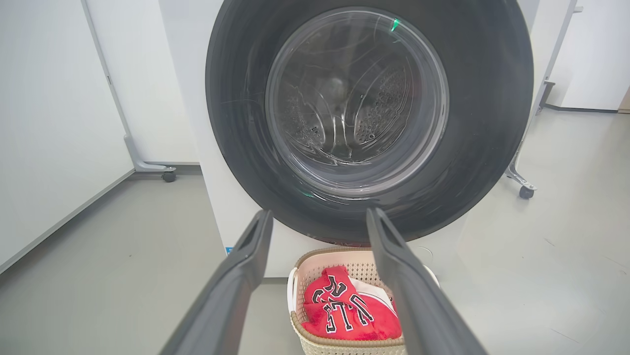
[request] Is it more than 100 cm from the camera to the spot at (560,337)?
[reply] No
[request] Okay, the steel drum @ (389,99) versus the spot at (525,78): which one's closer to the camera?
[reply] spot at (525,78)
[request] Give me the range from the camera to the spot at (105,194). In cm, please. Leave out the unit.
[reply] 100.2
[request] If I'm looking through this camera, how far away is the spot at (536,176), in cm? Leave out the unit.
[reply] 115.6
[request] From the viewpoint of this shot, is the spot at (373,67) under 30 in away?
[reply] Yes
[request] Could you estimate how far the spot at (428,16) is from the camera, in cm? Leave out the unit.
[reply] 32.7
